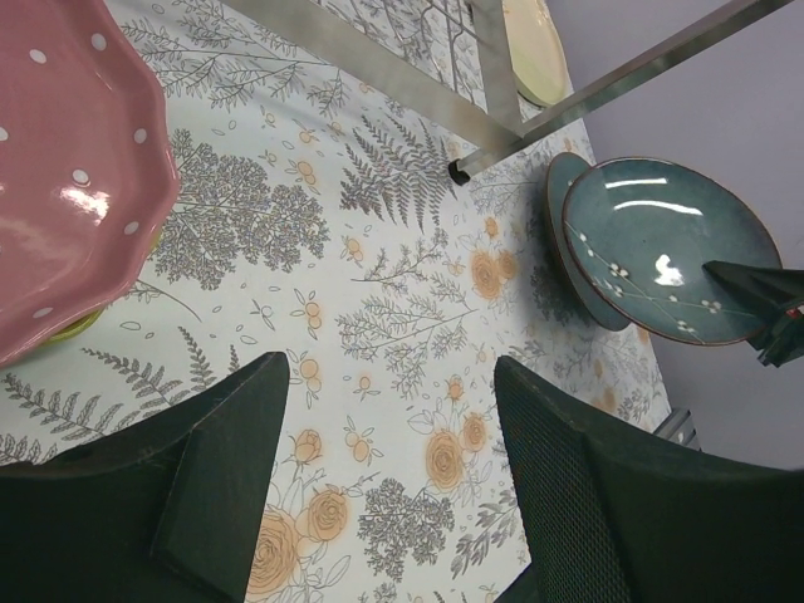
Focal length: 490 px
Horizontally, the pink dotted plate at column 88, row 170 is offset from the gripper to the left.
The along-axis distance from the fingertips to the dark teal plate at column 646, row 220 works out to 30.1 centimeters.
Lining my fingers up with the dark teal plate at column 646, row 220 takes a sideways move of 25.5 centimeters right.
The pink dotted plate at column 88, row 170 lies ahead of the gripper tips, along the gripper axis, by 9.1 centimeters.
